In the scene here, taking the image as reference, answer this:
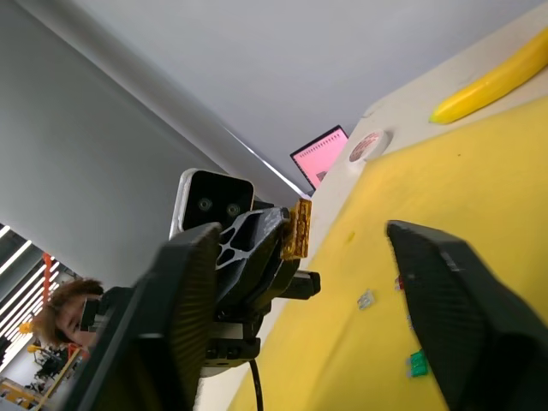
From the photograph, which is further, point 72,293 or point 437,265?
point 72,293

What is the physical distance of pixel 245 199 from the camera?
0.221m

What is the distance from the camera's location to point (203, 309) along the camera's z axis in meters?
0.081

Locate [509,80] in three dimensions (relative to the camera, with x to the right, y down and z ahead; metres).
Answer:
(0.307, -0.159, 0.432)

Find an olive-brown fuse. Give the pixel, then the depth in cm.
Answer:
(299, 229), 11.5 cm

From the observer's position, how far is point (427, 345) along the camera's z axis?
8.0 cm

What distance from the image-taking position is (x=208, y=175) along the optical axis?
0.707ft

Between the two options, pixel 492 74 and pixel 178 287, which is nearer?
pixel 178 287

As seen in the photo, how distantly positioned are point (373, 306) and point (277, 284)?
0.795 ft

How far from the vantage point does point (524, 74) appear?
42.3 centimetres

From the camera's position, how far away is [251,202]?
222mm

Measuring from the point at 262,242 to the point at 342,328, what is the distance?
0.892 ft

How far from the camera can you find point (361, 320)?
0.337 m

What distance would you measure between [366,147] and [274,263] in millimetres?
638

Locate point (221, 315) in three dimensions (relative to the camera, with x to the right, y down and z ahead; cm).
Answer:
(-2.3, 5.0, 15.3)

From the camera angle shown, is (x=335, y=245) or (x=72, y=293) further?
(x=72, y=293)

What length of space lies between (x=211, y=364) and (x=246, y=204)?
0.100m

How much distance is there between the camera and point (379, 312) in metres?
0.323
